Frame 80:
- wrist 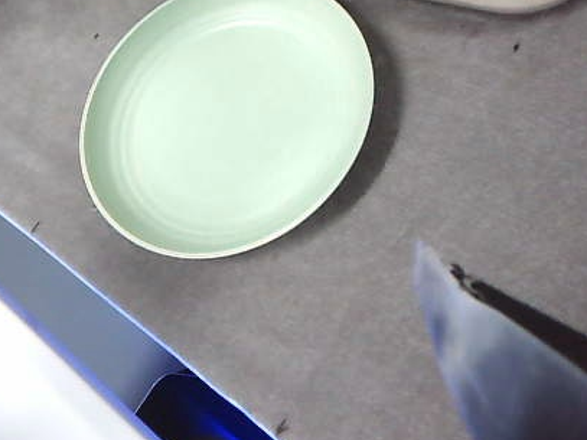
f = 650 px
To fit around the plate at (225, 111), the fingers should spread 19.8 centimetres.
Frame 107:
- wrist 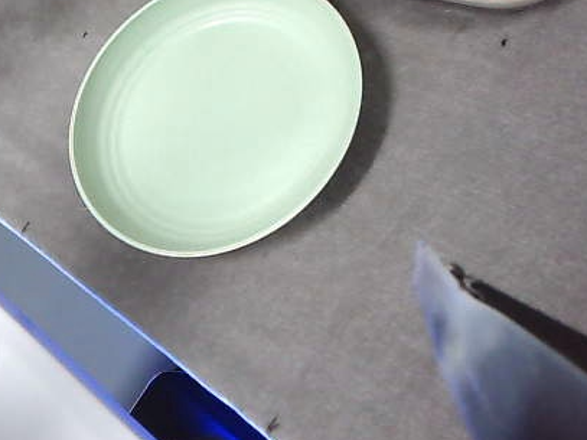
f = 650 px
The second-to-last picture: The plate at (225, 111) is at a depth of 43.0 centimetres.
